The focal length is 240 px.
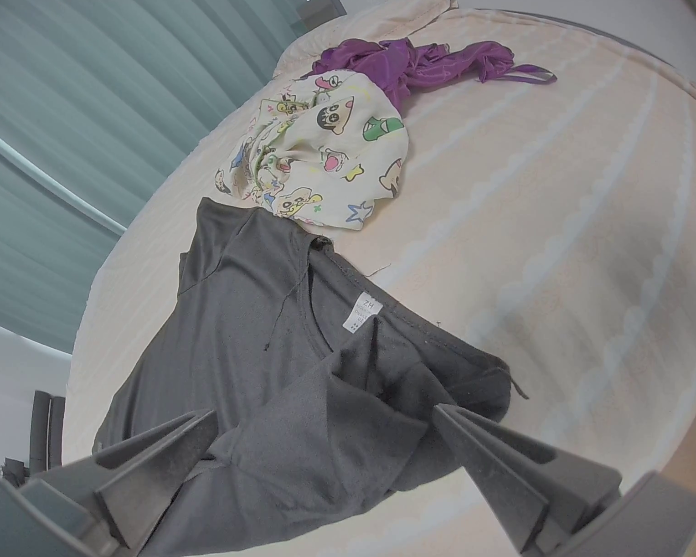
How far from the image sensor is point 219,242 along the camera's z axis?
0.305 m

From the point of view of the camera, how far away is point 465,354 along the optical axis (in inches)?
5.51

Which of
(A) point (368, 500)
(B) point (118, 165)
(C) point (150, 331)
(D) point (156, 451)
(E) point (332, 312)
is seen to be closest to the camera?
(D) point (156, 451)

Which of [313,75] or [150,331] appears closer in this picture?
[313,75]

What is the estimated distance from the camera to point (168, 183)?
0.823 m

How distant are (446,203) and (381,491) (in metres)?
0.219

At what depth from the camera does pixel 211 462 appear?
0.159m

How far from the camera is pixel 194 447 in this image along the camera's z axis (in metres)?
0.060

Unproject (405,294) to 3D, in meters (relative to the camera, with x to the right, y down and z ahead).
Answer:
(0.044, 0.012, 0.179)

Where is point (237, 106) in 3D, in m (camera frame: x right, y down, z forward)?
(-0.614, -1.019, 1.118)

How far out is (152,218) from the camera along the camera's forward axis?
66.8cm

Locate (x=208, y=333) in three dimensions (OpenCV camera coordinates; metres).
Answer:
(-0.161, 0.063, 0.239)

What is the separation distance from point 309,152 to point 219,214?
6.34 inches

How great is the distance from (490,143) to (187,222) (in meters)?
0.555

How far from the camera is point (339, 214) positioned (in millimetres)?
208

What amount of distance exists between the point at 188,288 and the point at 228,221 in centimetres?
11.5

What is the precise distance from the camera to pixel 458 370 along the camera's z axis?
13.5cm

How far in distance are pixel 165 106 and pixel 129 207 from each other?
66.0cm

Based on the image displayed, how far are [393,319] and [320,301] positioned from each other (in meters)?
0.066

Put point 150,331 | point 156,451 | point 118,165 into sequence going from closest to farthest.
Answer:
1. point 156,451
2. point 150,331
3. point 118,165

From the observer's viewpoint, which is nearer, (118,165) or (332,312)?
(332,312)

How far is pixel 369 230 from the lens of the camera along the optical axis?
22.1 centimetres

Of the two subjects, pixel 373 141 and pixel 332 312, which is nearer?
pixel 332 312
